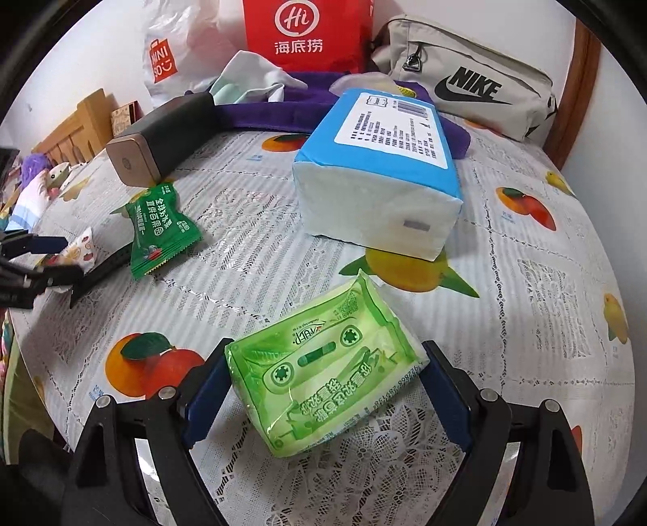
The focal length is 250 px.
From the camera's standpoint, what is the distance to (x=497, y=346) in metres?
0.115

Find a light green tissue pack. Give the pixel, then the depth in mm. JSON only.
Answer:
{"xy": [323, 380], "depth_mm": 90}

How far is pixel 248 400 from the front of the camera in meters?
0.086

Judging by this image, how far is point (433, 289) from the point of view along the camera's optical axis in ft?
0.453

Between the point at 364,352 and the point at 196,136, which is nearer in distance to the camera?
the point at 364,352

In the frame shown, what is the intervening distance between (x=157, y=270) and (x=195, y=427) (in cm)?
12.2

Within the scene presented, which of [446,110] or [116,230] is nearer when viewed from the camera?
[116,230]

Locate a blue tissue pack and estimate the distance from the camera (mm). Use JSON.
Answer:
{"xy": [380, 170], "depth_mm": 109}

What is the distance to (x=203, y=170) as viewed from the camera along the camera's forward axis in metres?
0.210

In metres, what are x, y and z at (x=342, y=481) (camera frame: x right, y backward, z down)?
(0.006, -0.080, 0.089)

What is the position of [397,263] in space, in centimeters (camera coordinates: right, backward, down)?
(4.2, -14.8, -0.7)

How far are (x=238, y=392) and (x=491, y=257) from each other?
17.9 cm

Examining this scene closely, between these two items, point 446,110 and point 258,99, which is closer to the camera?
point 258,99

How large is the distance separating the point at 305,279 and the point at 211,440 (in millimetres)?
100

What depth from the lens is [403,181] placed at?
108mm

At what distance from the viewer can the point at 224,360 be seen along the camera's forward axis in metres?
0.093

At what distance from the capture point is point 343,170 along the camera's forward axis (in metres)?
0.111

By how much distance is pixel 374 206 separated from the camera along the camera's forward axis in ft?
0.412

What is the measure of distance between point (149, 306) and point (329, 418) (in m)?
0.128
